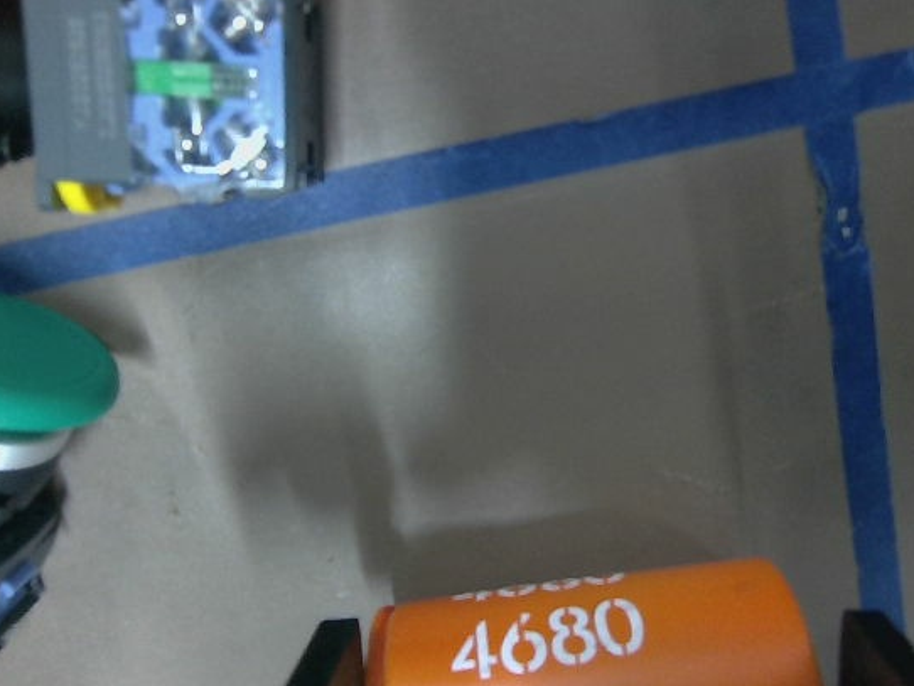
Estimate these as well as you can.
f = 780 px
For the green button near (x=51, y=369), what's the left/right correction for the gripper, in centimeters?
left 9.7
